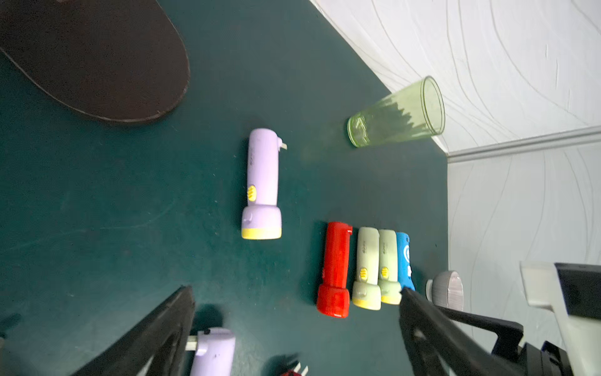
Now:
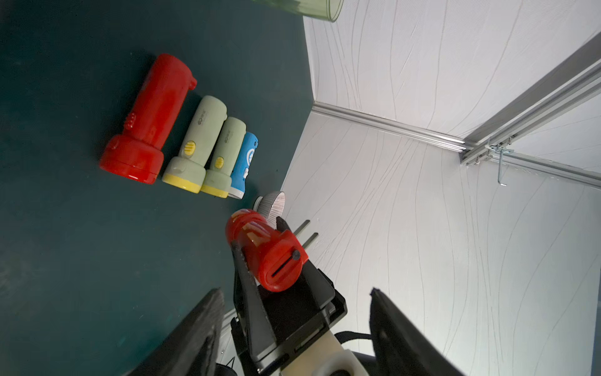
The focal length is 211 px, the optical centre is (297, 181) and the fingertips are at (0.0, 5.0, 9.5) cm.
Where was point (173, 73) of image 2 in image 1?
[338, 233]
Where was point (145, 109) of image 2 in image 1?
[330, 265]
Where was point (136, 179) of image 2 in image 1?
[339, 316]
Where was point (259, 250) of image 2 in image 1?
out of view
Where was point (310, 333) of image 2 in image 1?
out of view
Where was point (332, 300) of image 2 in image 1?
out of view
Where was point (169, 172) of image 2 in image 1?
[356, 296]
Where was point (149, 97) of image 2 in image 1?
[330, 257]
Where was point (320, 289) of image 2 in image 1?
out of view
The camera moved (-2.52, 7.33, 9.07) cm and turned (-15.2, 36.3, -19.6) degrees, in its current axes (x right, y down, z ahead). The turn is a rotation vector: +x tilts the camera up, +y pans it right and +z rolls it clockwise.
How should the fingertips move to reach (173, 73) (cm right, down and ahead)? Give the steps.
In image 1: (338, 233)
Lens distortion: small, but non-square pixels can throw off triangulation
Depth by eye: about 20.9 cm
Right of the camera: about -12.4 cm
Down from the camera: about -10.0 cm
Offset = (right, down, depth) - fingertips = (-12.4, -10.0, 20.9) - (0.0, 5.0, 9.5) = (-12.4, -15.0, 11.4) cm
Between the fingers? no
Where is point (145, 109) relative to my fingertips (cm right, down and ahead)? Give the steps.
In image 1: (330, 265)
Lens distortion: small, but non-square pixels can throw off triangulation
Depth by eye: about 19.8 cm
Right of the camera: about -14.4 cm
Down from the camera: about -6.3 cm
Offset = (right, down, depth) - fingertips = (-14.4, -6.3, 19.8) - (0.0, 5.0, 9.5) = (-14.4, -11.3, 10.3) cm
Between the fingers? no
